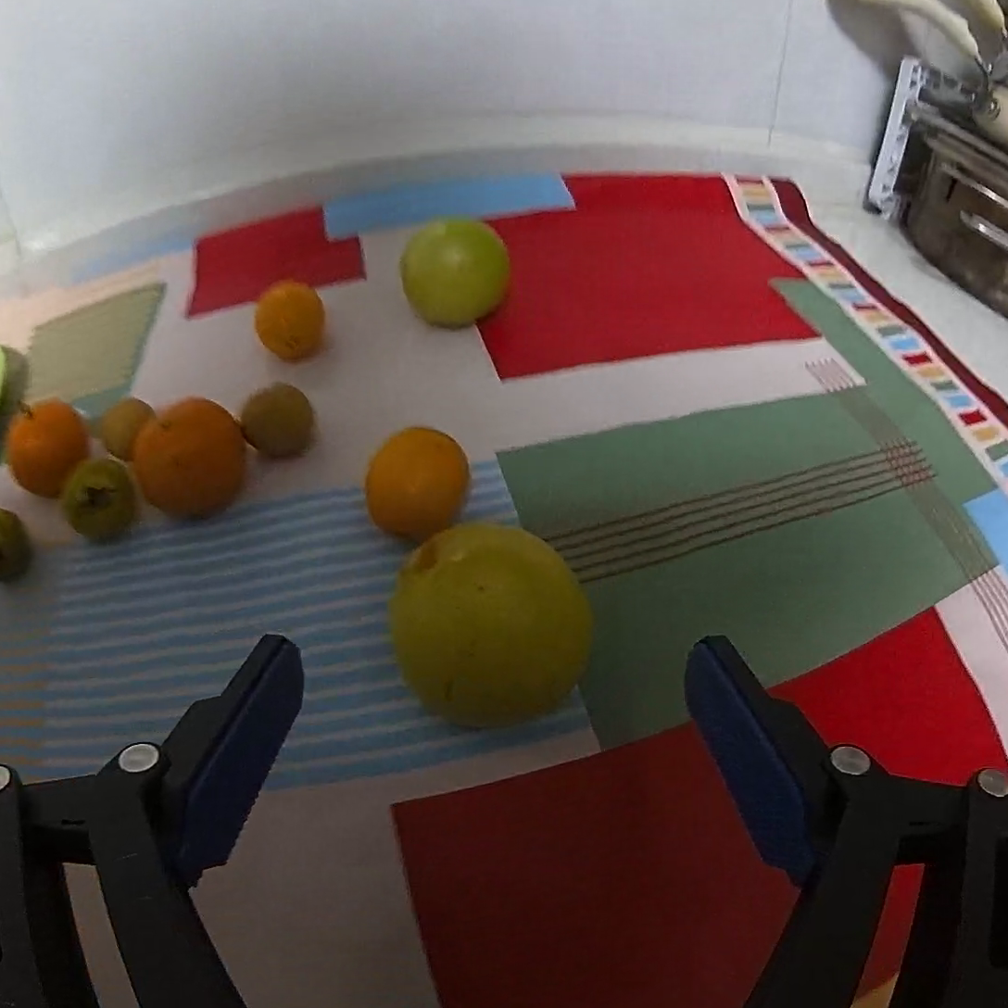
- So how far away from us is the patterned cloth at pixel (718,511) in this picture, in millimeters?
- Roughly 186 mm
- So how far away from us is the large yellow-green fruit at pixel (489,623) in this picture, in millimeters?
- Roughly 114 mm
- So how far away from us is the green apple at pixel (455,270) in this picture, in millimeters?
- Roughly 229 mm
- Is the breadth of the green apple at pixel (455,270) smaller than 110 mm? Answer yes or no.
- Yes
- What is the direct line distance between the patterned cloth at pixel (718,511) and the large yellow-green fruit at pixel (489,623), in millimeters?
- Roughly 107 mm
